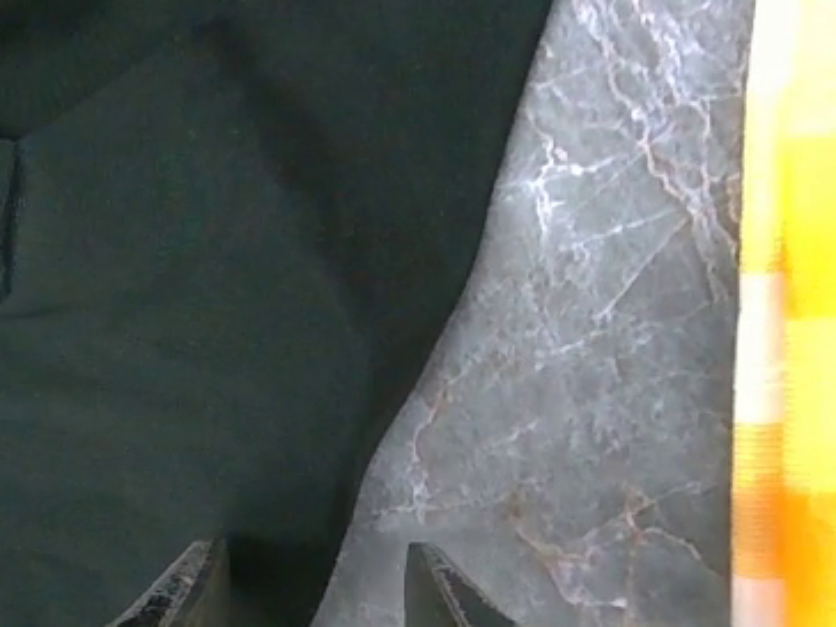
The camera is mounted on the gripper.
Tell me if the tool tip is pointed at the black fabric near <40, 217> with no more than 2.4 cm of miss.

No.

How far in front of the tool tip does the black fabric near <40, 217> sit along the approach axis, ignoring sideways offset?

4.6 cm.

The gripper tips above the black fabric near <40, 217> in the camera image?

No.

